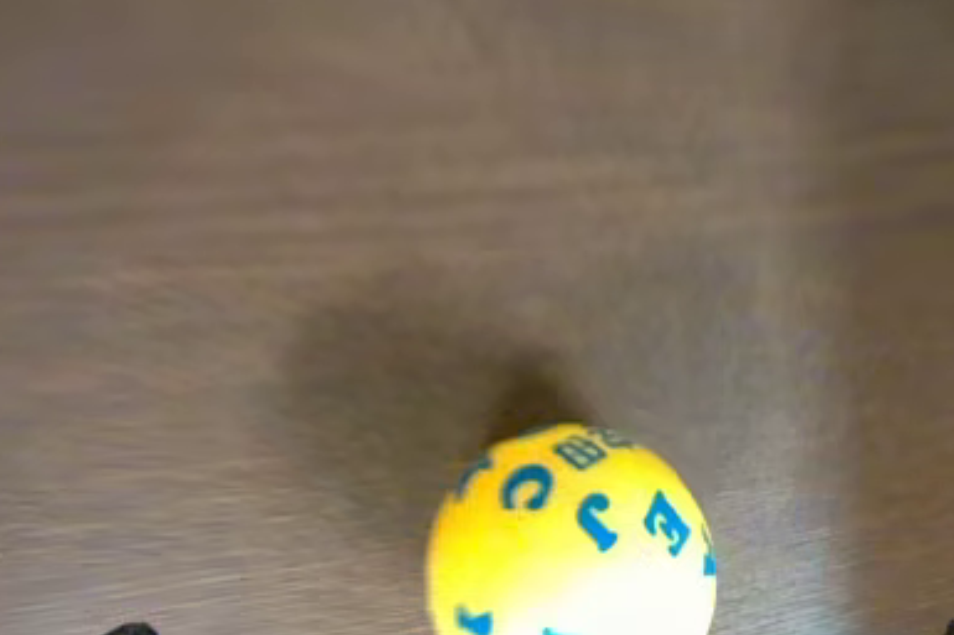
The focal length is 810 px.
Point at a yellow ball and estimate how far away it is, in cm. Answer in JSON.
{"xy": [571, 564], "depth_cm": 15.7}
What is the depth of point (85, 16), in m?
0.19
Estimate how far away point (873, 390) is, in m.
0.23
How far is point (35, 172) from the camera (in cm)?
19.2
